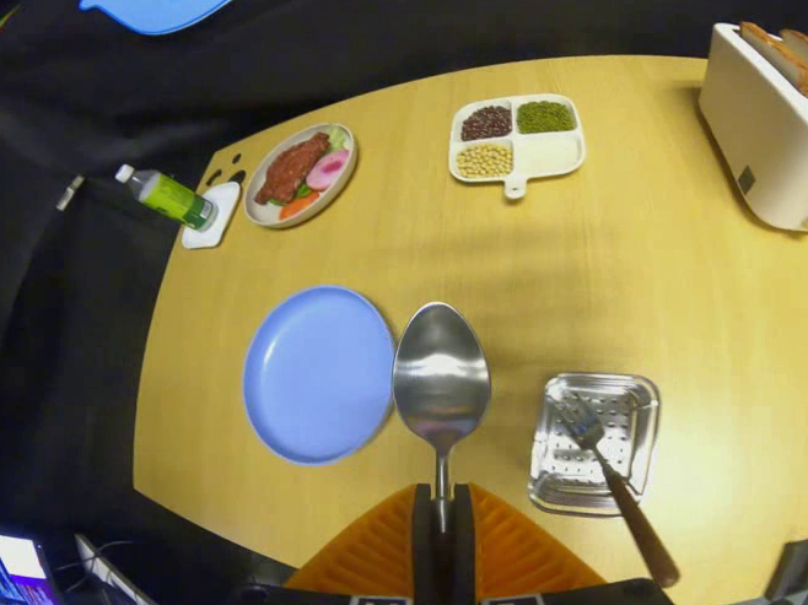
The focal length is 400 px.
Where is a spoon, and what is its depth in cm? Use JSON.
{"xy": [440, 358], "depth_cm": 14.2}
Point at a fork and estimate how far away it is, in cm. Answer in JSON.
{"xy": [570, 408], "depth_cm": 30.1}
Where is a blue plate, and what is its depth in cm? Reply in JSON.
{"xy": [319, 358], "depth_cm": 42.2}
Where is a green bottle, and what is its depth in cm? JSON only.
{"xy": [161, 193], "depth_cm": 48.7}
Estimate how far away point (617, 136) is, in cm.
37.9
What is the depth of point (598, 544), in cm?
27.0
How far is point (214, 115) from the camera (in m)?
0.617
